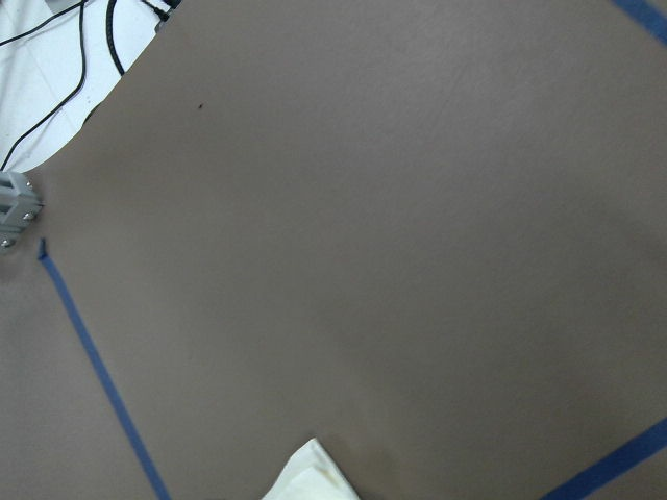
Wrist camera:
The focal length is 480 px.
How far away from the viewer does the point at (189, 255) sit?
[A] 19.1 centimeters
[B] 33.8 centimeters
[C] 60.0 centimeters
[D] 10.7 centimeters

B

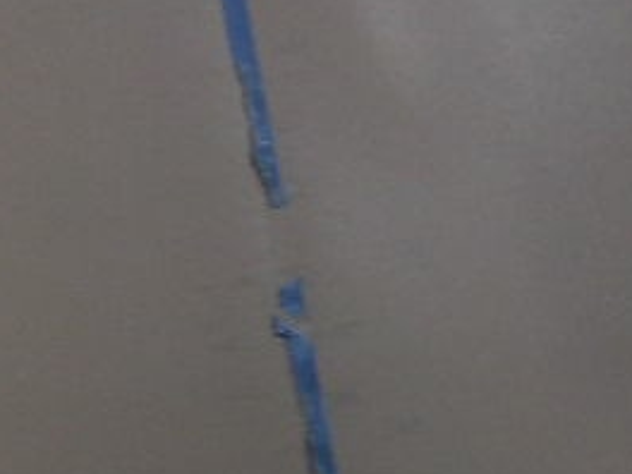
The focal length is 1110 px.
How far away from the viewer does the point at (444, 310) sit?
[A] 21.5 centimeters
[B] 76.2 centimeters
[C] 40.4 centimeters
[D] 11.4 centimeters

C

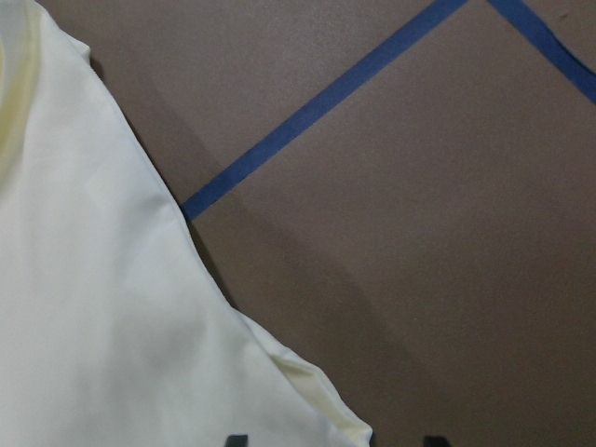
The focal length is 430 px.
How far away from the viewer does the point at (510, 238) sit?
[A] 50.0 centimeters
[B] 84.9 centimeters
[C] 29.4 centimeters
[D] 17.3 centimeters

D

